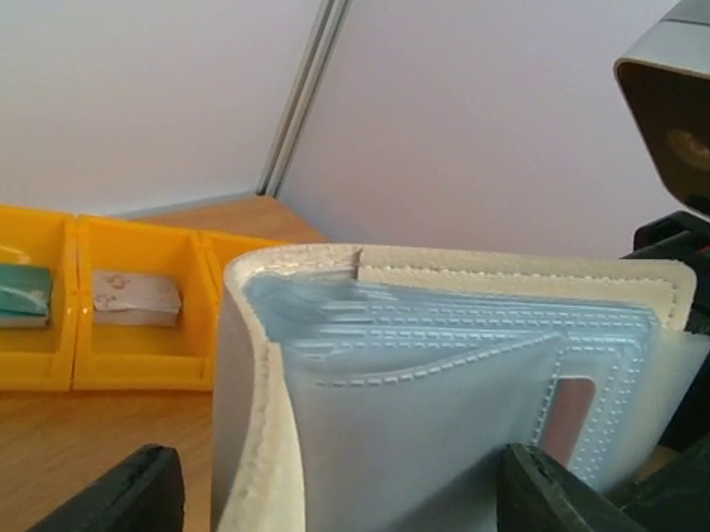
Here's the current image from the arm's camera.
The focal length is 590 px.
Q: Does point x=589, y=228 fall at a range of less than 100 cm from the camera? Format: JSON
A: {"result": true}
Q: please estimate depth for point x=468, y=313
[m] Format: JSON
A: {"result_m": 0.08}
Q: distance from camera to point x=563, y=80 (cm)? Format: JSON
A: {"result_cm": 70}
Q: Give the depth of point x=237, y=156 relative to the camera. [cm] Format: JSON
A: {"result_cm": 88}
